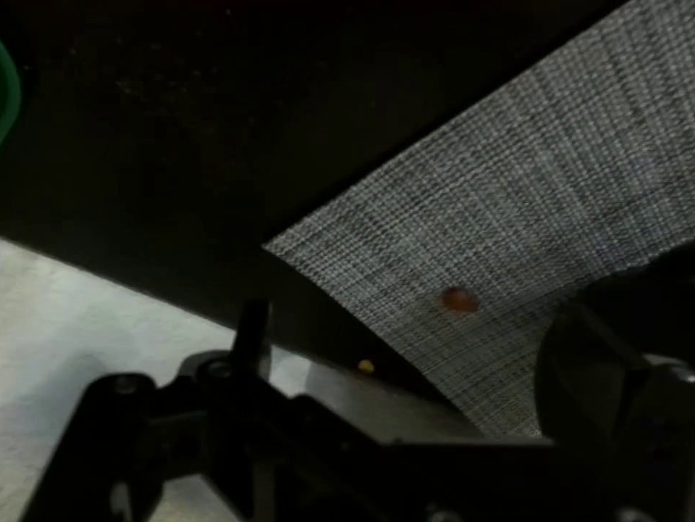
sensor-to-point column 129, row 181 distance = 17.9 cm.
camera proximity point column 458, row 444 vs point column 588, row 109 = Point column 458, row 444.
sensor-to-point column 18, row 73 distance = 14.9 cm.
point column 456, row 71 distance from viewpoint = 16.0 cm.
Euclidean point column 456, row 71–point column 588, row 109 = 4.6 cm.
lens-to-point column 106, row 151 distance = 17.0 cm.
